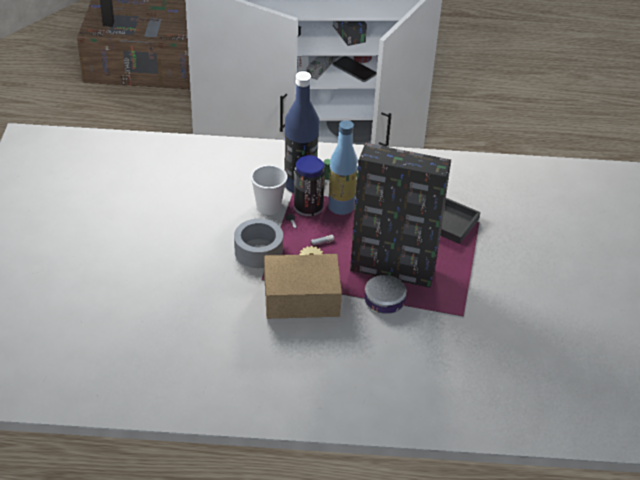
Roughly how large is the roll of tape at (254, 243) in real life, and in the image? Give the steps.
True size ≈ 10.2 cm
Opposite edges: (234, 243), (282, 243)
Size in pixels = 282 − 234 = 48 px
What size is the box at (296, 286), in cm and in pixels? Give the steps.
True size ≈ 15.1 cm
Opposite edges: (265, 287), (340, 285)
Size in pixels = √((340 − 265)² + (287 − 285)²) = 75 px
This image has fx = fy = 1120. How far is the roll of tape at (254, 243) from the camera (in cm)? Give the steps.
Distance = focal length × true size ÷ size in pixels = 1120 × 10.2 ÷ 48 = 238.0 cm
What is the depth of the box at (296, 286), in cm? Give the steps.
Distance = focal length × true size ÷ size in pixels = 1120 × 15.1 ÷ 75 = 225.5 cm
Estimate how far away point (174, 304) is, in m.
2.309
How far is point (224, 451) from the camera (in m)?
3.109
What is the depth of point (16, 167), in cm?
260.5
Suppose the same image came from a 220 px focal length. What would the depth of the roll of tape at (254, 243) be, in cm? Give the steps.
Distance = focal length × true size ÷ size in pixels = 220 × 10.2 ÷ 48 = 46.8 cm
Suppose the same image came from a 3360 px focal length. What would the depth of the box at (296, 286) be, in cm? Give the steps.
Distance = focal length × true size ÷ size in pixels = 3360 × 15.1 ÷ 75 = 676.5 cm
